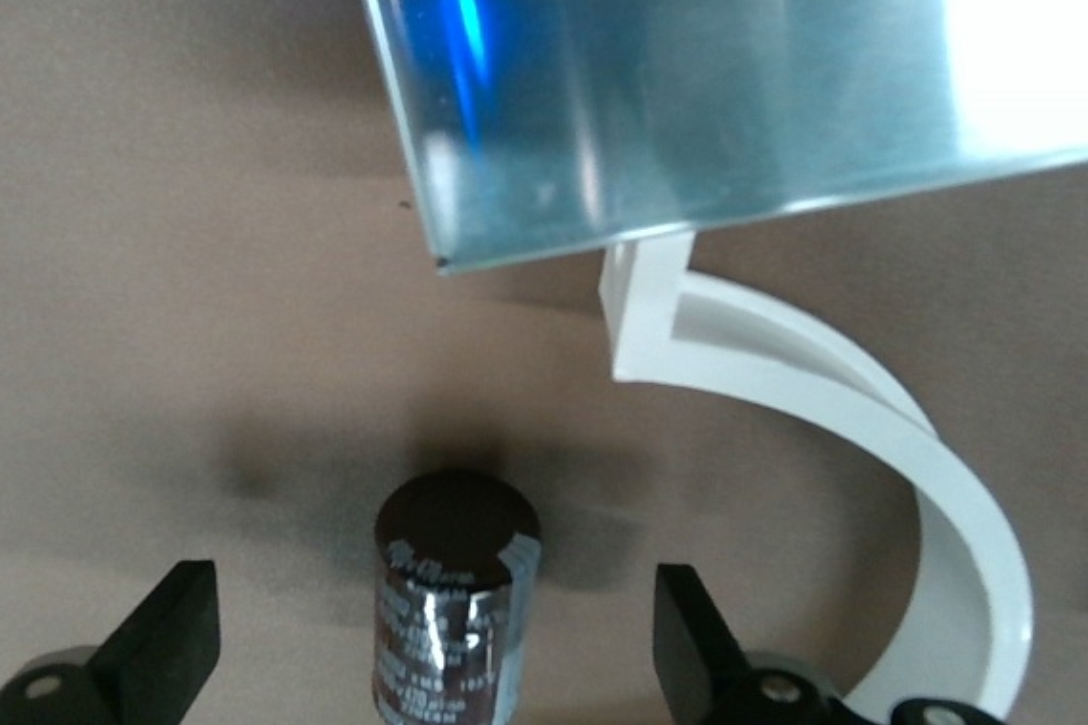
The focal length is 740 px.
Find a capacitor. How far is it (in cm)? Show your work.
Pixel: (452, 630)
Endpoints: (375, 609), (526, 613)
Size in the image = sqrt((526 - 375)^2 + (613 - 609)^2) = 151 px
True size: about 2.7 cm
Distance = focal length * true size / size in the image = 740 * 2.7 / 151 = 13.2 cm
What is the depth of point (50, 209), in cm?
12.2
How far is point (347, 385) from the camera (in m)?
0.138
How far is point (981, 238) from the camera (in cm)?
12.0
